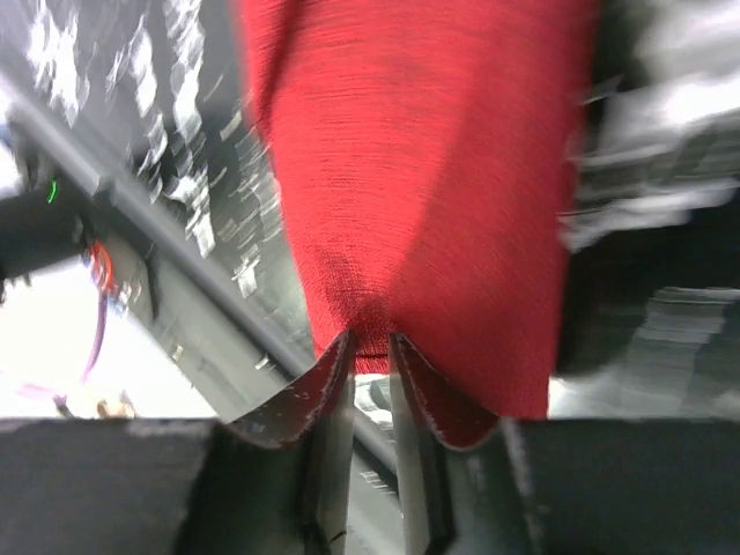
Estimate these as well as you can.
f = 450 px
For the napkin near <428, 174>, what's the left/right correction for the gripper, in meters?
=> right by 0.016 m
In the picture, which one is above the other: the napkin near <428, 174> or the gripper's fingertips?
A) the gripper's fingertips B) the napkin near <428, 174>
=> B)
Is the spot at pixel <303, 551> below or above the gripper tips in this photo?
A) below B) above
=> A)
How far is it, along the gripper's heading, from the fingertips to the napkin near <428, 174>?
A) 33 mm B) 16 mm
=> B)
